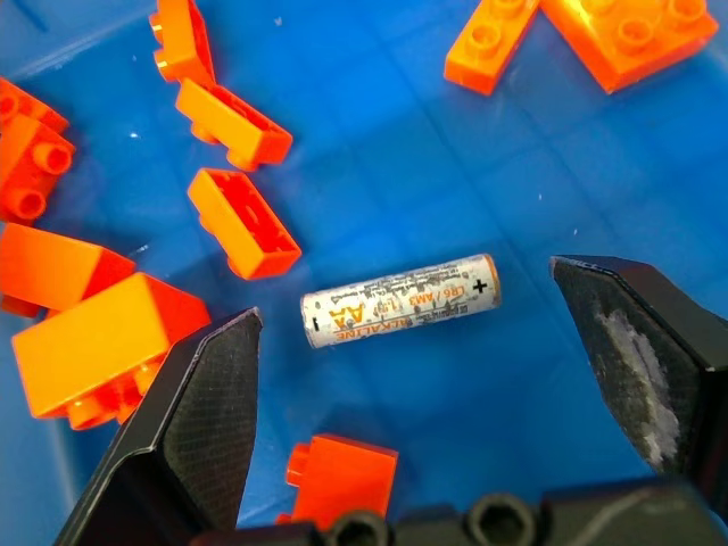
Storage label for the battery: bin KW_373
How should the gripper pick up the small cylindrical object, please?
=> Gently, gripping it around the middle.
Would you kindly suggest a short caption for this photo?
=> Gripper above a battery and orange bricks
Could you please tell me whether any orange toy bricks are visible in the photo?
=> Yes, there are several.
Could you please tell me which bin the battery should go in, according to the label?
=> KW_373
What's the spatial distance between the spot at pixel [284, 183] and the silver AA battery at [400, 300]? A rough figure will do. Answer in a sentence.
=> As the crow flies, the spot at pixel [284, 183] to the silver AA battery at [400, 300] is 0.05 metres.
